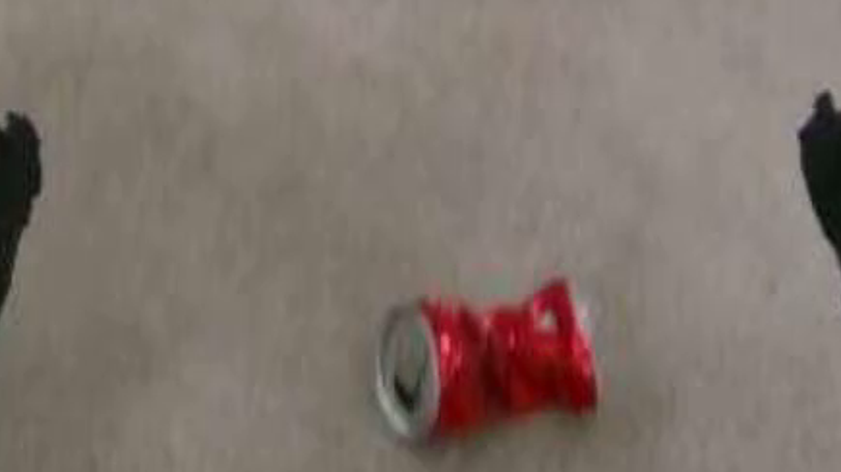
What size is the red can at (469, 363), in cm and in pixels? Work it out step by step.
Physical size: about 11.6 cm
Endpoints: (378, 376), (592, 347)
Size in pixels = sqrt((592 - 378)^2 + (376 - 347)^2) = 216 px
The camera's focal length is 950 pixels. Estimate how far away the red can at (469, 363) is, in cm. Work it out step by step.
Distance = focal length * physical size / size in pixels = 950 * 11.6 / 216 = 51.0 cm
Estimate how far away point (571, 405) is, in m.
0.52
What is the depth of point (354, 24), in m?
0.74
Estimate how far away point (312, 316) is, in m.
0.55
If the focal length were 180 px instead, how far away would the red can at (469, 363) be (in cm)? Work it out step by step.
Distance = focal length * physical size / size in pixels = 180 * 11.6 / 216 = 9.7 cm
